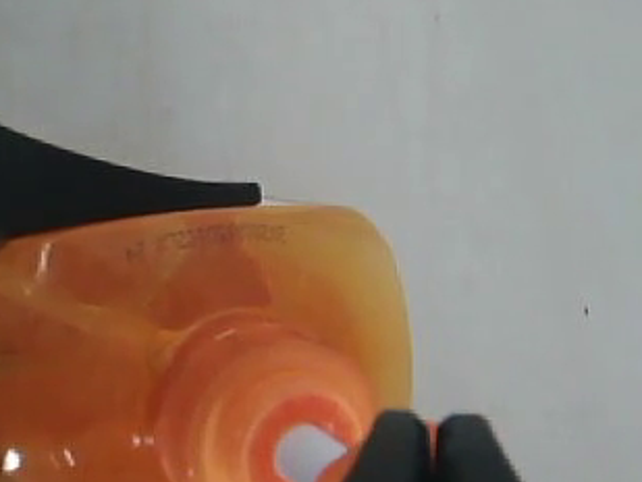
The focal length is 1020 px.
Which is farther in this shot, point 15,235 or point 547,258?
point 547,258

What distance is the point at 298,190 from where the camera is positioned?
377mm

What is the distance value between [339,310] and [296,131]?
0.640ft

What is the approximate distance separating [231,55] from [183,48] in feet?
0.057

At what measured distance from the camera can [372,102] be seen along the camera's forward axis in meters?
0.394

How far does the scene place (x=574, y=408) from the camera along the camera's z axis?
40.2 centimetres

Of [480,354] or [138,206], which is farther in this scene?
[480,354]

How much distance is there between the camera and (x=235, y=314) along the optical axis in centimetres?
18.8

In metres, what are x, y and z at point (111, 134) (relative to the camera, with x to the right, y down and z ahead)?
(-0.071, -0.037, 0.363)

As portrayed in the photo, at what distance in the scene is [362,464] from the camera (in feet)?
0.335

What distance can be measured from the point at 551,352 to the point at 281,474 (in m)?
0.262

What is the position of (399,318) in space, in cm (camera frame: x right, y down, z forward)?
(1.6, 1.6, 21.0)

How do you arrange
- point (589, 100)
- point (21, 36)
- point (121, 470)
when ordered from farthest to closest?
point (589, 100), point (21, 36), point (121, 470)

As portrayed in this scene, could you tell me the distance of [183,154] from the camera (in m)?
0.368

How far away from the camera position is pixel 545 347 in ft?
1.313

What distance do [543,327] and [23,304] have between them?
0.253 m

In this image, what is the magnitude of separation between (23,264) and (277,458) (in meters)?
0.065

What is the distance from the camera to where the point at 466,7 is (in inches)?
16.34

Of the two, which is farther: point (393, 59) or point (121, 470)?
point (393, 59)

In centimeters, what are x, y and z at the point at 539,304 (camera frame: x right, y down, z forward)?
(8.7, 2.5, 40.1)

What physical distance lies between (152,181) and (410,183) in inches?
7.73

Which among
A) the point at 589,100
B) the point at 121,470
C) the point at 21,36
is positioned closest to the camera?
the point at 121,470

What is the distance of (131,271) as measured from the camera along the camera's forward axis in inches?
7.51
